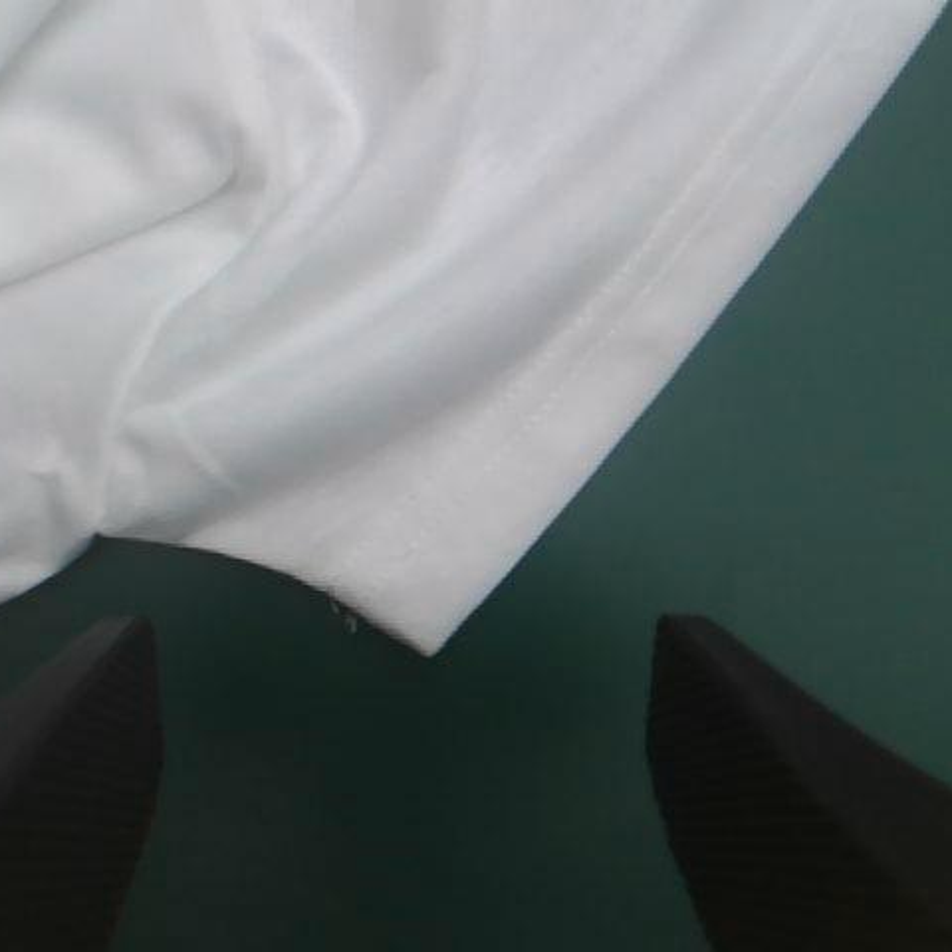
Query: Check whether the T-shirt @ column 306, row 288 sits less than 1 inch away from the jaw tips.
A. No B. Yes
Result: A
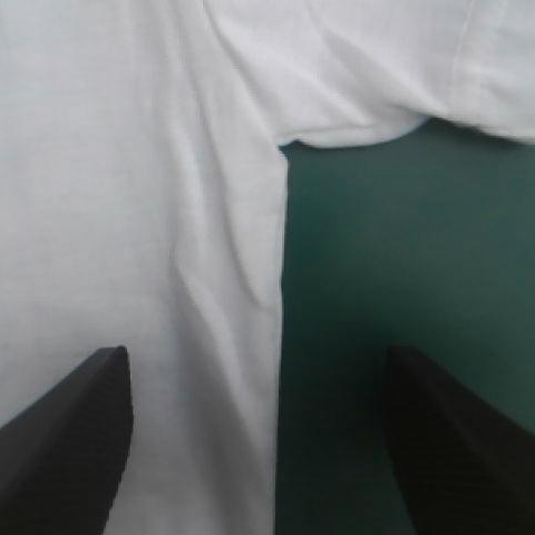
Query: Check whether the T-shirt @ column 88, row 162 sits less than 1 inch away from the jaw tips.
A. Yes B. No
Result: B
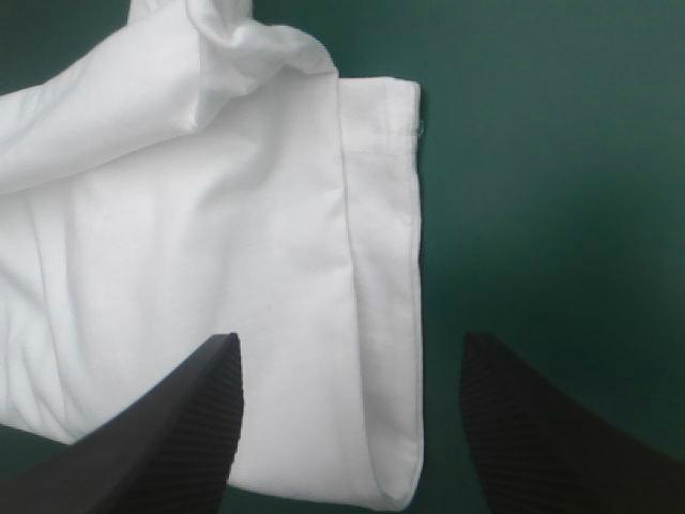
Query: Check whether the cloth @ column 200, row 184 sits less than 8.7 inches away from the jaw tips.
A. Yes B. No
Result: A
